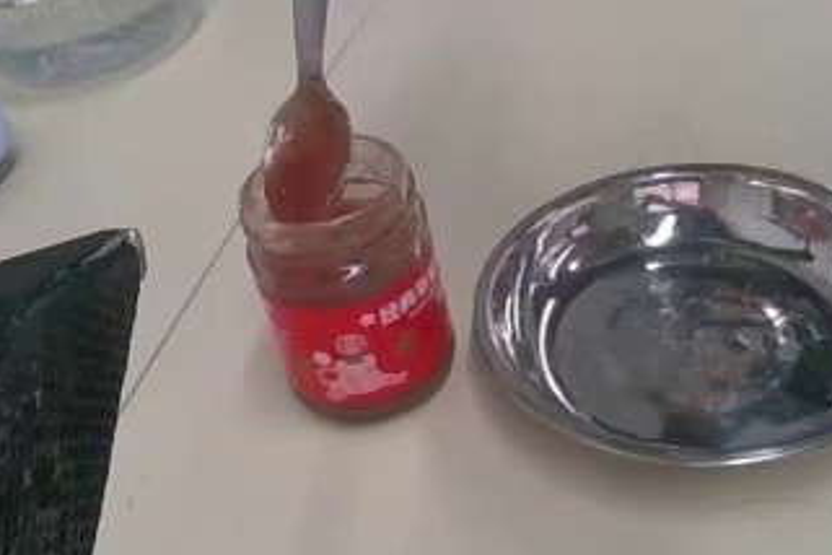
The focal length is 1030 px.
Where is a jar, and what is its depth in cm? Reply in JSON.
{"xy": [348, 281], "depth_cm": 30.3}
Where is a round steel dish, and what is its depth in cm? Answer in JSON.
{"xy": [664, 312], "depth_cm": 34.3}
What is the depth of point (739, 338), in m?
0.33
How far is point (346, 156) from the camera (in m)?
0.31
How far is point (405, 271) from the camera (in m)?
0.31
